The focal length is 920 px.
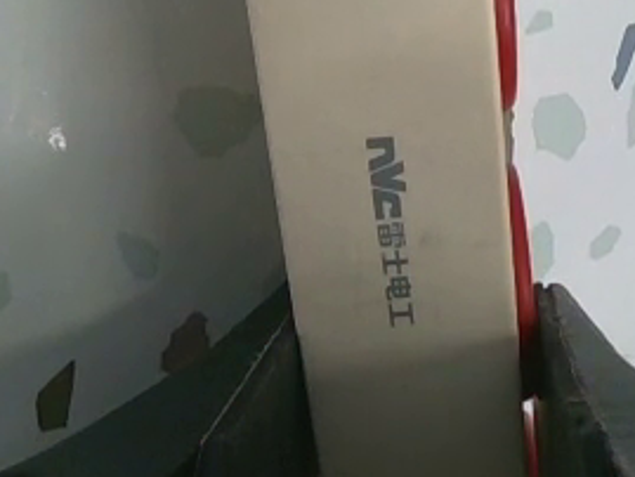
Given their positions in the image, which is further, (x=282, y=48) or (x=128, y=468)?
(x=282, y=48)

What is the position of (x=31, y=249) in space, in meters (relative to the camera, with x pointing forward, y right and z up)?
(0.134, -0.038, -0.001)

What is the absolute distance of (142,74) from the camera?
5.40 inches

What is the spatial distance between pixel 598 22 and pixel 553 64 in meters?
0.017

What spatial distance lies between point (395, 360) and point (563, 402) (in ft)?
0.097

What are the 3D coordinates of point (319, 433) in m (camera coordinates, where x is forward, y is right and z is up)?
(0.125, 0.001, -0.025)

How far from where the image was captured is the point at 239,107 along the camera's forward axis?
0.483 ft

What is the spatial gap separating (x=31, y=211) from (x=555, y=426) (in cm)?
7.6

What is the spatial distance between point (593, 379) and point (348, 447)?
40mm

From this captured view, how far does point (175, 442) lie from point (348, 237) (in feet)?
0.118

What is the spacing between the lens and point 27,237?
13.4 cm

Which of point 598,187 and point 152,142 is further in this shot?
point 598,187

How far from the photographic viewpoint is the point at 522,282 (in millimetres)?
125

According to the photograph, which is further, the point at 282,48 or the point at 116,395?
the point at 116,395

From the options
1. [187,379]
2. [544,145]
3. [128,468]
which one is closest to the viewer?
[128,468]

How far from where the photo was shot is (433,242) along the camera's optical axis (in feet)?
0.372

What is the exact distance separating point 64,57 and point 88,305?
3.6cm

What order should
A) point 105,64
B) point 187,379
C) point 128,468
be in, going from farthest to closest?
point 105,64 > point 187,379 > point 128,468

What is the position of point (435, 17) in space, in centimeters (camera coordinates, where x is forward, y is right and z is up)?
(10.3, 1.3, 2.5)

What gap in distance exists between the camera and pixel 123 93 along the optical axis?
0.136 meters

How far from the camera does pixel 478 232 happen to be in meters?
0.113

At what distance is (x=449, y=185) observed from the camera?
0.362 ft

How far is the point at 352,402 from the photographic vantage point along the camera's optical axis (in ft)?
0.404
